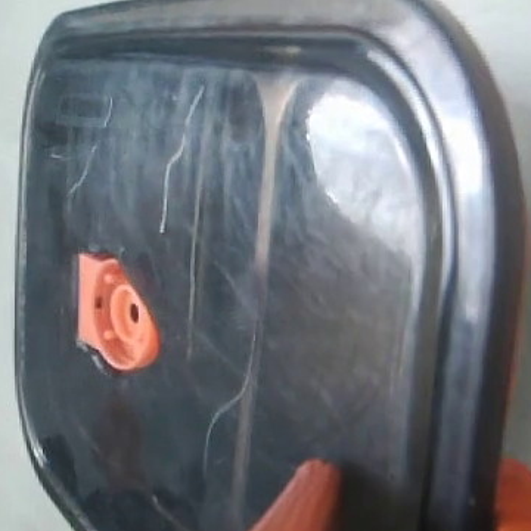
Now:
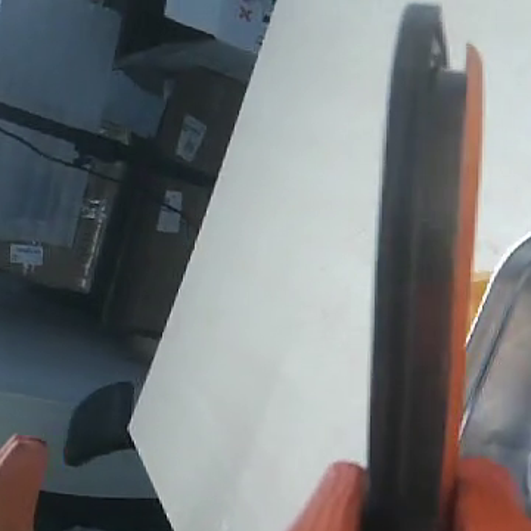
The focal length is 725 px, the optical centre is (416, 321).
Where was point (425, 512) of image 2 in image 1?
moved
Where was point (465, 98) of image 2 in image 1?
moved
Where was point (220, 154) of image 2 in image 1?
out of view
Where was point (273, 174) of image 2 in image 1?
out of view
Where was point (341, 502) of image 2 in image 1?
on the gripper
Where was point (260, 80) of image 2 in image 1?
out of view
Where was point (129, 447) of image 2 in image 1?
out of view
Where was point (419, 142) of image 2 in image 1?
moved
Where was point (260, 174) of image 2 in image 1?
out of view
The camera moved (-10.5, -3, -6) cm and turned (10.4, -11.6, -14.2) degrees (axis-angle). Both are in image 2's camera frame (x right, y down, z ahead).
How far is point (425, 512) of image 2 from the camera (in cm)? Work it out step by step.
In image 1: it moved, so can't triangulate
Depth: about 9.7 cm
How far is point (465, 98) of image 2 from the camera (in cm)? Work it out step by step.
In image 1: it moved, so can't triangulate
Depth: about 9.2 cm
